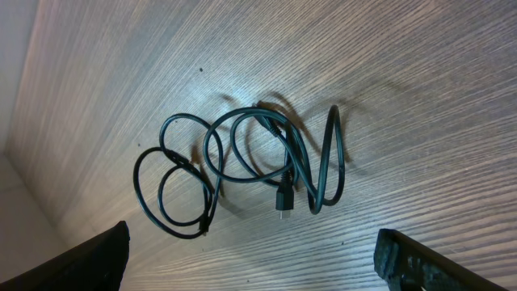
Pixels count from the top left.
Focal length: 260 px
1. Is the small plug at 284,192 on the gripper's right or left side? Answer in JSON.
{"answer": "right"}
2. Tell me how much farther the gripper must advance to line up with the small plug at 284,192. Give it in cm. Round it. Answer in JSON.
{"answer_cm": 17}
